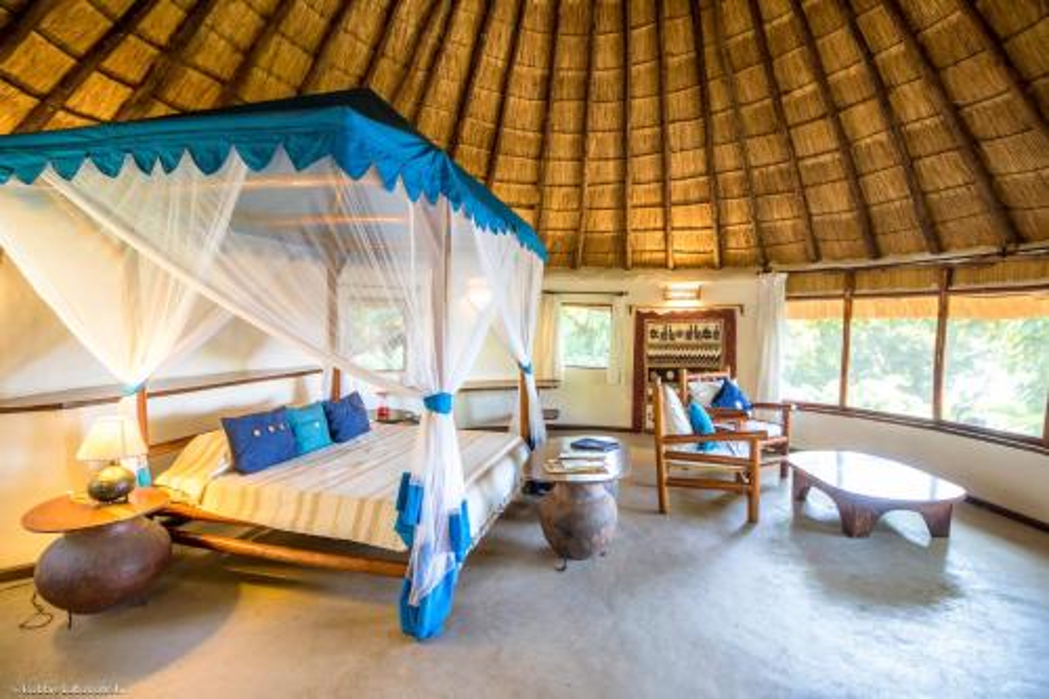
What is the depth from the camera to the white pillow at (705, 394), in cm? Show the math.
Opposite edges: (688, 383), (723, 383)
Physical span across the line of sight ≈ 35.1 cm
Span in pixels = 723 - 688 = 35 px
Focal length ≈ 510 px
Distance from the camera = focal length * physical span / span in pixels = 510 * 35.1 / 35 = 511.5 cm
